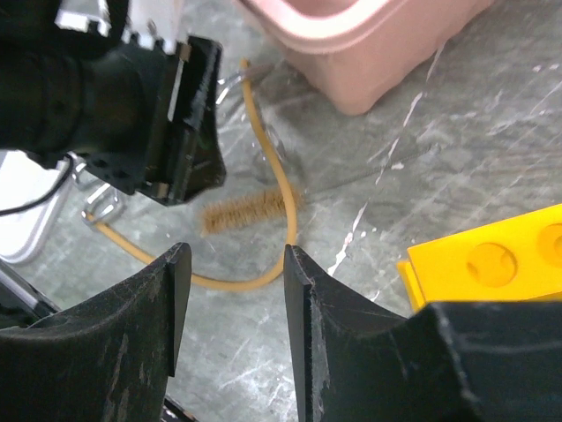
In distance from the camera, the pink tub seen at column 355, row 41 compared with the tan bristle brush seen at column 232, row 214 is closer.
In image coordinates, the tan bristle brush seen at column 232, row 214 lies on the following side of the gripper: left.
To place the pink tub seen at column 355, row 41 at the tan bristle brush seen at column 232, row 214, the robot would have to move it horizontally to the left in the image.
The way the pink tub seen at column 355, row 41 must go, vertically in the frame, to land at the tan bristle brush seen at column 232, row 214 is down.
